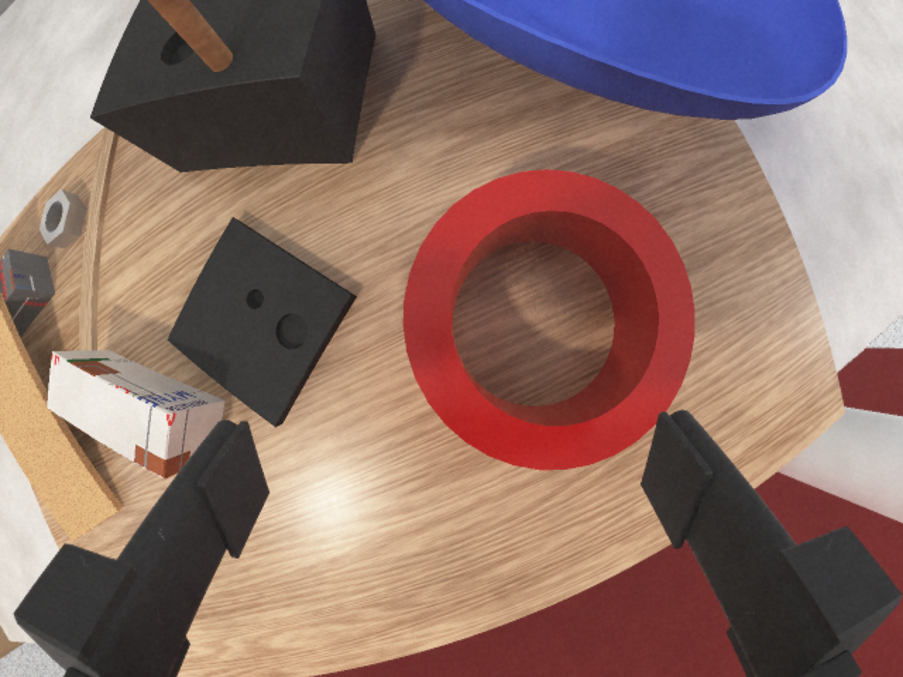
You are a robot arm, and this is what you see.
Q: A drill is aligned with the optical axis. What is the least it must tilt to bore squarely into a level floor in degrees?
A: about 1°
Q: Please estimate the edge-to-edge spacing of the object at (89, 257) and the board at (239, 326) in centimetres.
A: about 6.8 cm
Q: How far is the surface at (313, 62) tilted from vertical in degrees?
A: about 0°
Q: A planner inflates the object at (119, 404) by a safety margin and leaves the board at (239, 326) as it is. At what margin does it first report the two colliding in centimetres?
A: about 0.8 cm
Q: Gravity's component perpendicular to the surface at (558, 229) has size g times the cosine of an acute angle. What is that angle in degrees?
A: about 90°
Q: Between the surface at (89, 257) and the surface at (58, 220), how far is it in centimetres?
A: about 5.3 cm
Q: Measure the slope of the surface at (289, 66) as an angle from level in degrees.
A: about 0°
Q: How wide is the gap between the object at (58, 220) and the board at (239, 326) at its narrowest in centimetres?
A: about 11.5 cm
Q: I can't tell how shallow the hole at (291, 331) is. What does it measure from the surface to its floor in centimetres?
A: about 0.4 cm
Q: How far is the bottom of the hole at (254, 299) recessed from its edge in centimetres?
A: about 0.6 cm
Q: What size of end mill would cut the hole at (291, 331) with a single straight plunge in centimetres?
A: about 1.6 cm
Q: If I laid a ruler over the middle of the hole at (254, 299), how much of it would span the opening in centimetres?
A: about 1.0 cm
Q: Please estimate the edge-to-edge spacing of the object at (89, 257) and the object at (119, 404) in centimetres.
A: about 0.5 cm
